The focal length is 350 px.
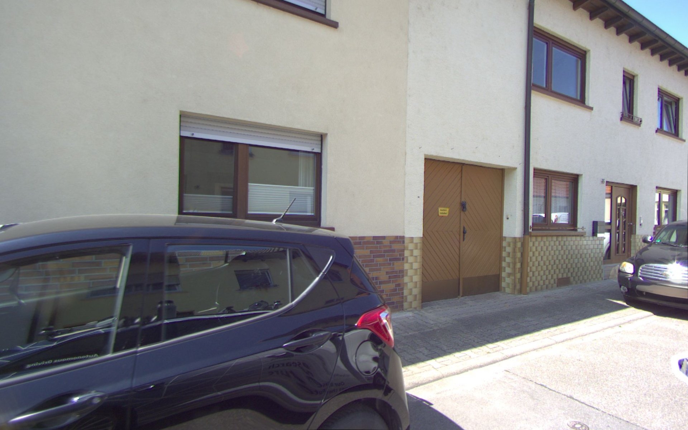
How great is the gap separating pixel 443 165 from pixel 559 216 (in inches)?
161

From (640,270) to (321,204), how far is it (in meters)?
5.49

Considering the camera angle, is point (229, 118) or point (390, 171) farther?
point (390, 171)

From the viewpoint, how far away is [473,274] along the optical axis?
699 cm

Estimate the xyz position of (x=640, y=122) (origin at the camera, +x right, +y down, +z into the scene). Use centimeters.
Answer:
(839, -262, 1006)

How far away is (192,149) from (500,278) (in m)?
7.07

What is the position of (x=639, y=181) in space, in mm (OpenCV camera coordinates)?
(8420, -988, 10134)

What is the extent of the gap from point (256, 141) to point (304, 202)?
1.05 metres

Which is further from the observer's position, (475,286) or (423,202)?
(475,286)

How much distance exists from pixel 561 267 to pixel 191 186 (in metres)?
8.51

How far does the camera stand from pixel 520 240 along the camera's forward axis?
23.4 feet

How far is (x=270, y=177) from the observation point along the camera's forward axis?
8562mm

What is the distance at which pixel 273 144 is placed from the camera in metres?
4.67

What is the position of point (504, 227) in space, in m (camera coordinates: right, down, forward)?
(3.25, 0.18, 7.25)

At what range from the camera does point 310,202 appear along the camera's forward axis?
199 inches

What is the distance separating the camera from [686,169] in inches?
472

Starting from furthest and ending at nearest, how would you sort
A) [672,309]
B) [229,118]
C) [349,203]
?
[672,309] → [349,203] → [229,118]

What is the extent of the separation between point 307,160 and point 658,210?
43.1ft

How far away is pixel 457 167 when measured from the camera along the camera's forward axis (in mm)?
6677

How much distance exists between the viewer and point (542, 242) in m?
7.68

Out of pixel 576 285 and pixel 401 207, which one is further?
pixel 576 285

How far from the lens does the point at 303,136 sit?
16.2ft

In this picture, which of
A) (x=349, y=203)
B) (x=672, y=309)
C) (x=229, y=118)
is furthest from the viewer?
(x=672, y=309)
